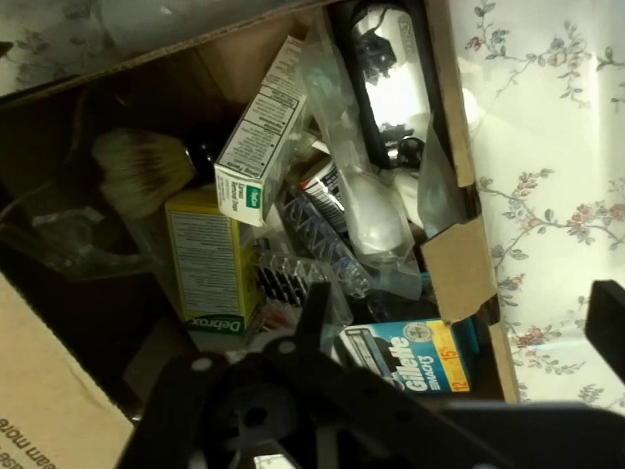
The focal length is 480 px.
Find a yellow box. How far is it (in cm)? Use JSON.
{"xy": [204, 268], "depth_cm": 32.3}
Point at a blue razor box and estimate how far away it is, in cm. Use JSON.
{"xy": [404, 355], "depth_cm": 34.3}
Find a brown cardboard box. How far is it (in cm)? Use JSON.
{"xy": [461, 129], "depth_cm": 21.9}
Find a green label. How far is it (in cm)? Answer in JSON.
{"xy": [254, 197], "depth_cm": 24.1}
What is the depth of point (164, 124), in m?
0.325
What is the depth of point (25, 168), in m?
0.268
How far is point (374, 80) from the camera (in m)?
0.289
